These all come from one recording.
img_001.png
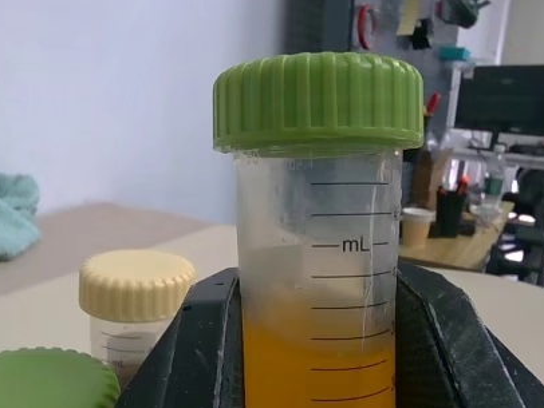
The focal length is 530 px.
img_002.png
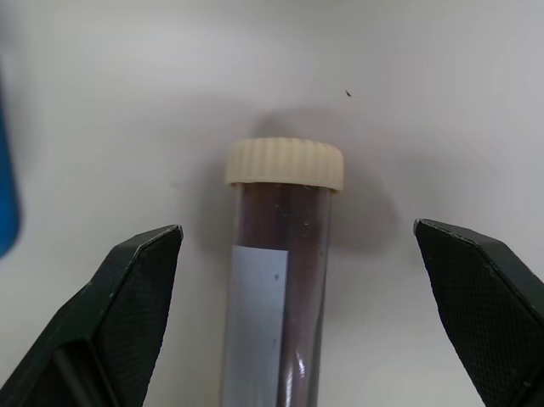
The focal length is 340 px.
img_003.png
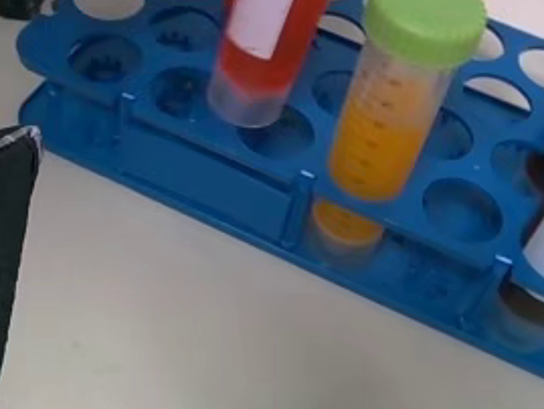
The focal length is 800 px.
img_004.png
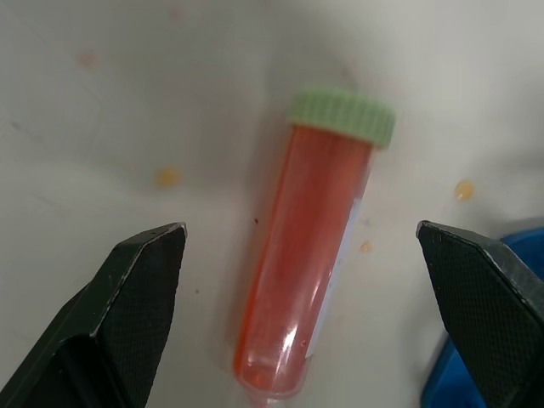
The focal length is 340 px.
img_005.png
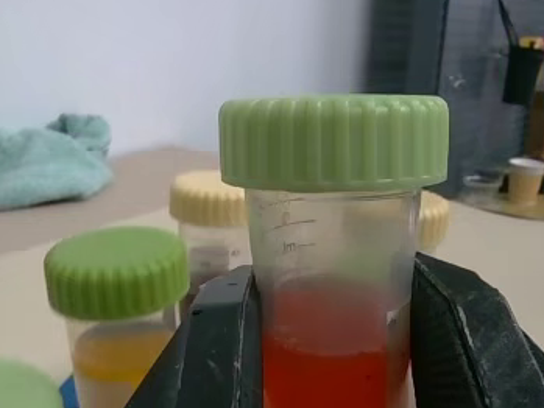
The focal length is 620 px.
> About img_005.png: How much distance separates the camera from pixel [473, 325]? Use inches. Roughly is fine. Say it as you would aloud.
three inches
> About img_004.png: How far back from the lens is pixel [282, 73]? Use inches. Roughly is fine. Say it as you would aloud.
five inches
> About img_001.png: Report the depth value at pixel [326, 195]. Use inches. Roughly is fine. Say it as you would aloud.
three inches
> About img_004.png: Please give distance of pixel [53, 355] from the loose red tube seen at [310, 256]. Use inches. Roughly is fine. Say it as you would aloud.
three inches
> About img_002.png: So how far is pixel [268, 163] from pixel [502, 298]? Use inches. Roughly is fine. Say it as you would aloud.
two inches
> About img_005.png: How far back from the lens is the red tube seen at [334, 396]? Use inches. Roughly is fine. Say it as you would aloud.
four inches
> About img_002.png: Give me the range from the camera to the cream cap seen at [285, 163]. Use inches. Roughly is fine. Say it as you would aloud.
four inches
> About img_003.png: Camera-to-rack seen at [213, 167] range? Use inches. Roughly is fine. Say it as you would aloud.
eleven inches
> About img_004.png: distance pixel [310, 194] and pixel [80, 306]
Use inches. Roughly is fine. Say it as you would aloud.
three inches
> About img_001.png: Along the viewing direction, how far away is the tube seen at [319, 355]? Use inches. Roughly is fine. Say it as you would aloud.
three inches
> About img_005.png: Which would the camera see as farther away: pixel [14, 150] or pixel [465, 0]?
pixel [465, 0]
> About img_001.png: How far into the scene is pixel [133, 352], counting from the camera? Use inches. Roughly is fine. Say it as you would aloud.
six inches
